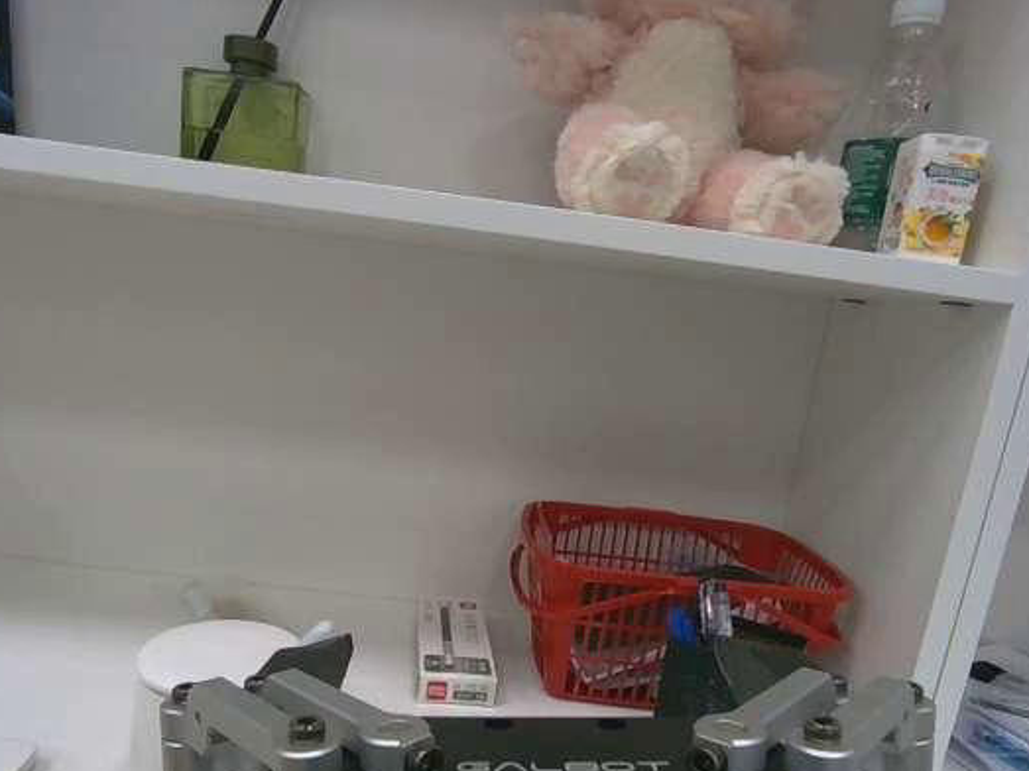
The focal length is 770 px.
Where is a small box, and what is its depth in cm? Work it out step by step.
Pixel: (453, 653)
Edges: (418, 652), (492, 652)
Apparent span = 492 - 418 = 74 px
Real span ≈ 5.6 cm
Depth = focal length · real span / apparent span = 770 · 5.6 / 74 = 58.3 cm
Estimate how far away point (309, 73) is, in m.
0.602
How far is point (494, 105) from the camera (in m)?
0.611
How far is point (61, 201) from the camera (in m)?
0.609
